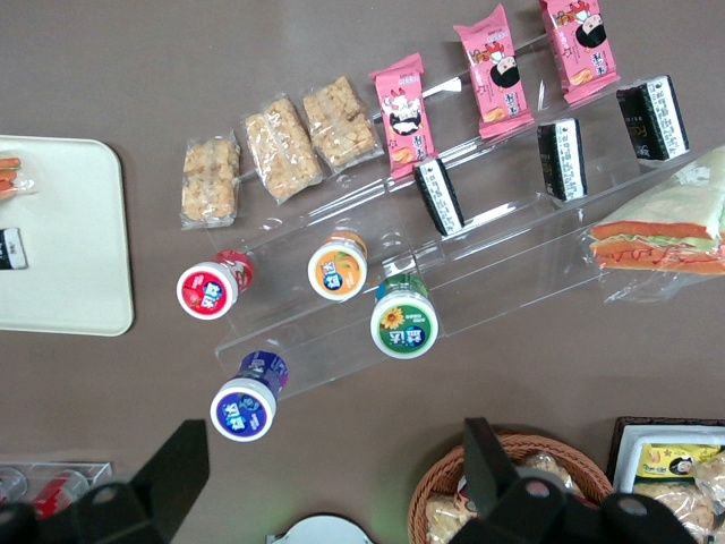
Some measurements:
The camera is 565 mm above the table.
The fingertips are 428 mm off the table.
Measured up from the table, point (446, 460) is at 31 mm.
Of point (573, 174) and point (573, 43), point (573, 174) is higher.
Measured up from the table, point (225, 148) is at 24 mm.
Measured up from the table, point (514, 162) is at 0 mm.
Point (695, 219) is 237 mm above the table.
